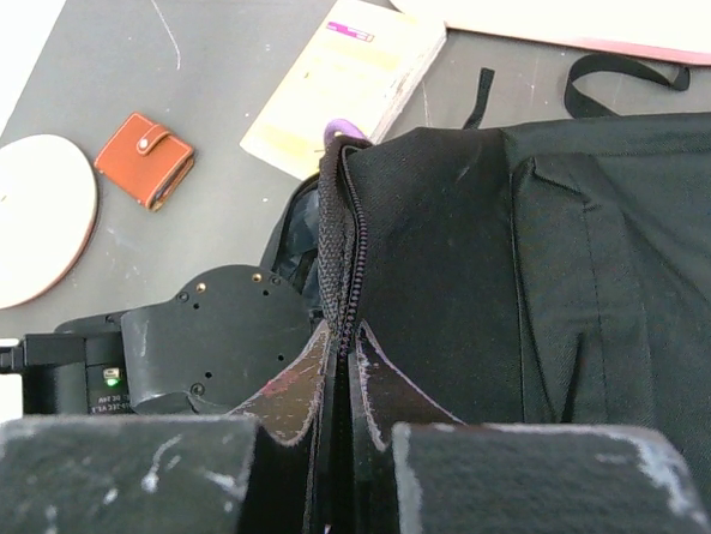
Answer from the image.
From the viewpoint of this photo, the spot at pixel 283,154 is 18.5 in away.
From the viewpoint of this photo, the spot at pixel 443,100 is 17.7 in away.
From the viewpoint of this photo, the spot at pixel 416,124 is 17.7 in away.
